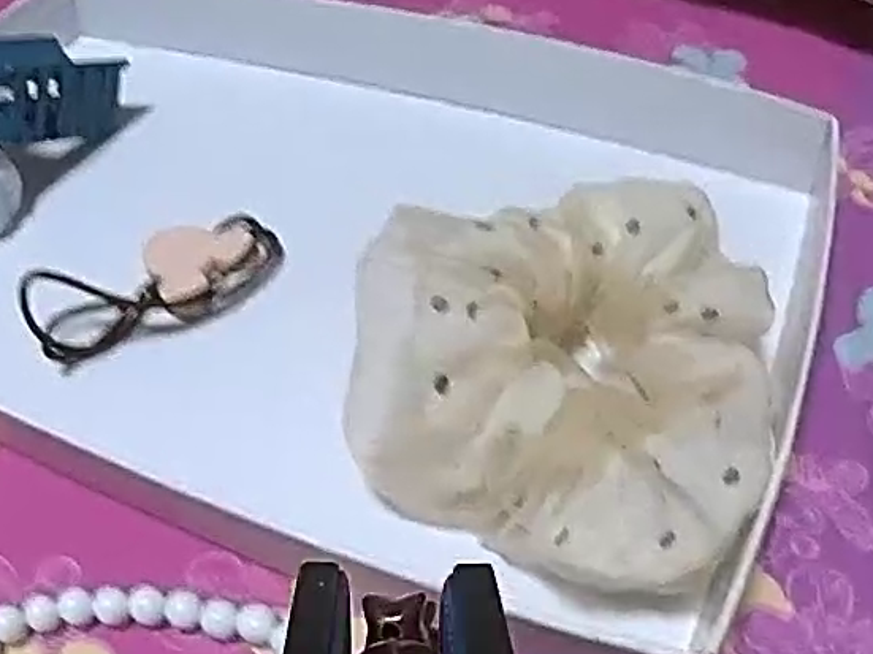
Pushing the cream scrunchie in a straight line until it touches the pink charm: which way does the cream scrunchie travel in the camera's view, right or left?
left
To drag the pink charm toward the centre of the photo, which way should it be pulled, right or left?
right
